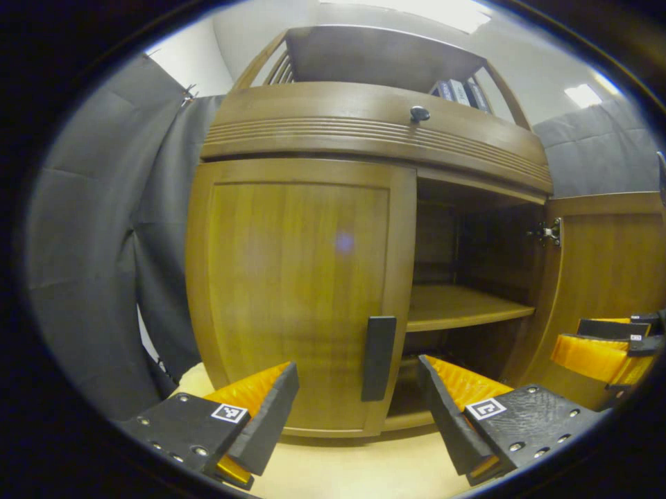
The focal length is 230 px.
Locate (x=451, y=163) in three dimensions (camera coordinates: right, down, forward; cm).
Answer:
(16.3, -13.8, 25.5)

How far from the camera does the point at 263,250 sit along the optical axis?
0.820ft

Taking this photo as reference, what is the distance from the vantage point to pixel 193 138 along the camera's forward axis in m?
0.77

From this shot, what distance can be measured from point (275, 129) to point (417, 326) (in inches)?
13.86

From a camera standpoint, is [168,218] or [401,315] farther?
[168,218]

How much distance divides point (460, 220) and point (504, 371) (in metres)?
0.50

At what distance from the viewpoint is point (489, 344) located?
0.38 m

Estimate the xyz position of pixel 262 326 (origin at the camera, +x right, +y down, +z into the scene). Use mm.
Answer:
(-90, 109, 254)

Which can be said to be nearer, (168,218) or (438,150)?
(438,150)

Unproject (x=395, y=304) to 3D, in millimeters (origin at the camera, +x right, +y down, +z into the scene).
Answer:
(75, 77, 255)

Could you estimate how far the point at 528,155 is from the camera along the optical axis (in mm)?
244

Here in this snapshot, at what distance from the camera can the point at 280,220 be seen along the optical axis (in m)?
0.25

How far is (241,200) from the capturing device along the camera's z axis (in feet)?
0.81

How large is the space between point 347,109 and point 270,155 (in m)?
0.13

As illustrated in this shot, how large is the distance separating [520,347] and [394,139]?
480 mm

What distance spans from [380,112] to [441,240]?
49.0 cm

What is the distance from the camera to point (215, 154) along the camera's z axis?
0.807 feet

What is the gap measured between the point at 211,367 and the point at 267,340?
0.12m

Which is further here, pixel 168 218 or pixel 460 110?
pixel 168 218

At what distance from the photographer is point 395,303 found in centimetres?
25.5

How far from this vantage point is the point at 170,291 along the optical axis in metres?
0.73
